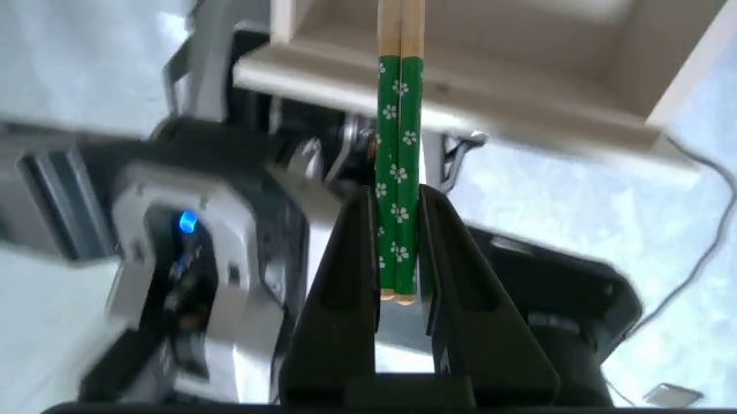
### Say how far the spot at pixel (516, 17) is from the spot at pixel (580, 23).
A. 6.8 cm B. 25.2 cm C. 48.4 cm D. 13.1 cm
A.

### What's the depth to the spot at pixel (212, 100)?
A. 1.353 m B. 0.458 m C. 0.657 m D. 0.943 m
C.

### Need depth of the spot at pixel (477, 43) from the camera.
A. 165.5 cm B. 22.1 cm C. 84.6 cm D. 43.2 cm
D.

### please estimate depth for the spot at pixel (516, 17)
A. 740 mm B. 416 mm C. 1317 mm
B.

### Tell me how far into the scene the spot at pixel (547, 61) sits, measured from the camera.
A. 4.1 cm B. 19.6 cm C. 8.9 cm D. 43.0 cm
D.

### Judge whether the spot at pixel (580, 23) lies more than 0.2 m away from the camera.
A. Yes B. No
A.

